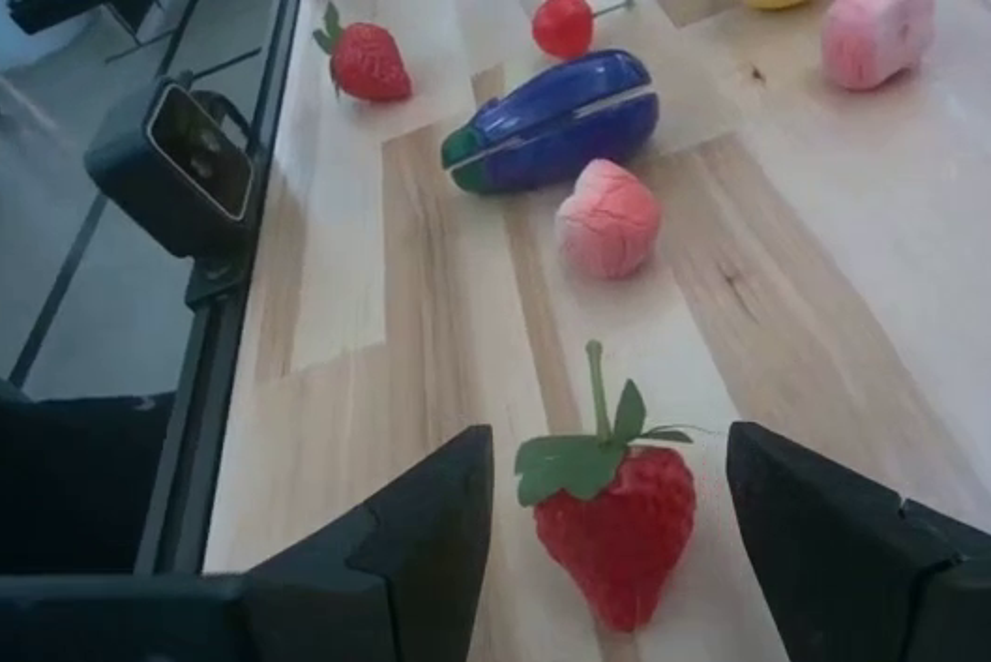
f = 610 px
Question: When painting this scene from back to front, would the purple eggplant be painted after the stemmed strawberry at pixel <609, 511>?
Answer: No

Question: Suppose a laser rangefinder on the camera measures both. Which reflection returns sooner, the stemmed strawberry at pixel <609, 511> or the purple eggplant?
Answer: The stemmed strawberry

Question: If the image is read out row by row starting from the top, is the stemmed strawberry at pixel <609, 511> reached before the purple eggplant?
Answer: No

